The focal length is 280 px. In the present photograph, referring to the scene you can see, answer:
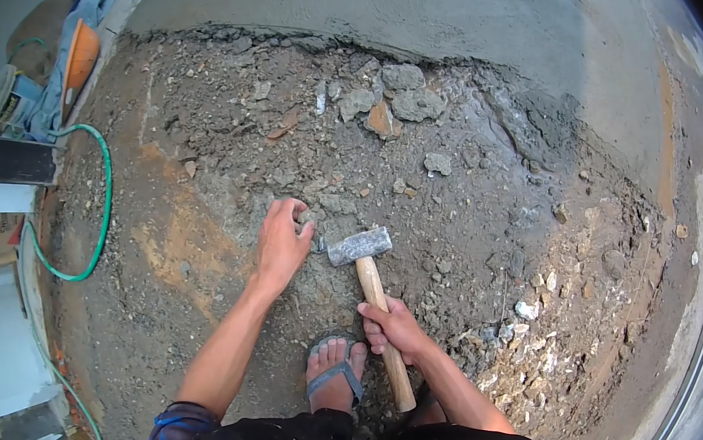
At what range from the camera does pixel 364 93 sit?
49.2cm

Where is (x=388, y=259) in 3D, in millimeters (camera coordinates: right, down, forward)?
(64, 67, 476)

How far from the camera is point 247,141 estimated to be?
1.719 ft

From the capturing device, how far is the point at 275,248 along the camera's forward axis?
0.386 m

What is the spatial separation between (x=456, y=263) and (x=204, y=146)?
554 millimetres

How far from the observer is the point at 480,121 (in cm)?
46.4

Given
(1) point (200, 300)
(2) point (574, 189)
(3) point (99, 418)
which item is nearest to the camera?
(2) point (574, 189)

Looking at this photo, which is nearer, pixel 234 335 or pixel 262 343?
pixel 234 335

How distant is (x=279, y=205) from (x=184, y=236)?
27.8 centimetres

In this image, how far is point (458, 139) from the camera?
47.0 cm

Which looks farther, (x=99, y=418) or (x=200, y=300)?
(x=99, y=418)

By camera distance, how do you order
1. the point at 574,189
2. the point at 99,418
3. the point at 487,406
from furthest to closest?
the point at 99,418 → the point at 574,189 → the point at 487,406

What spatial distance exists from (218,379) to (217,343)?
0.049 meters

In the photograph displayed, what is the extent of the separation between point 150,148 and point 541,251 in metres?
0.907

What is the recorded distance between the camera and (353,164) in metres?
0.504

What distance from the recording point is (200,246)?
1.727 ft

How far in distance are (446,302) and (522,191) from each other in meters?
0.248

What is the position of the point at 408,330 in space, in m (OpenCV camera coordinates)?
(0.086, 0.158, 0.379)

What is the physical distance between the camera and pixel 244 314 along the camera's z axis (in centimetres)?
33.0

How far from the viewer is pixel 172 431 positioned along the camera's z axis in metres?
0.181

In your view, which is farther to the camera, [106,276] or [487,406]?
[106,276]

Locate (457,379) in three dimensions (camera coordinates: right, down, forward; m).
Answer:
(0.160, 0.226, 0.337)

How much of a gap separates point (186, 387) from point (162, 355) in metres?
0.439
